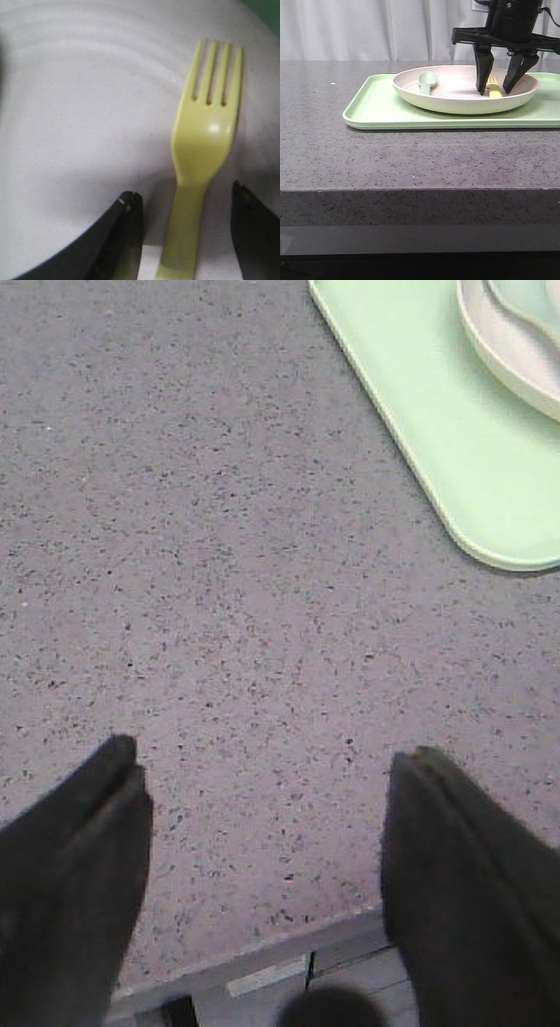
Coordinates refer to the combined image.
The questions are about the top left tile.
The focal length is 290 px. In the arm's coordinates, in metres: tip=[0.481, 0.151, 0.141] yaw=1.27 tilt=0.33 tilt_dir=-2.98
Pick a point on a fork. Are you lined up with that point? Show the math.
Fork: pixel (199, 163)
Spot straight below the gripper: (188, 208)
Gap right in the picture ≈ 0.005 m
Gap up in the picture ≈ 0.019 m
Picture right, in the arm's axes = (cos(yaw), sin(yaw)) = (cos(1.27), sin(1.27)) = (0.296, 0.955)
Picture up, in the arm's axes = (-sin(yaw), cos(yaw)) = (-0.955, 0.296)
Move = gap right · picture right + gap up · picture up = 0.005 · (0.296, 0.955) + 0.019 · (-0.955, 0.296) = (-0.017, 0.010) m
Target = tip + move = (0.481, 0.151) + (-0.017, 0.010) = (0.464, 0.161) m
Distance to move = √((-0.017)² + 0.010²) = 0.01972 m
Lined up (within 0.02 m)? 0.01972 < 0.02, so yes
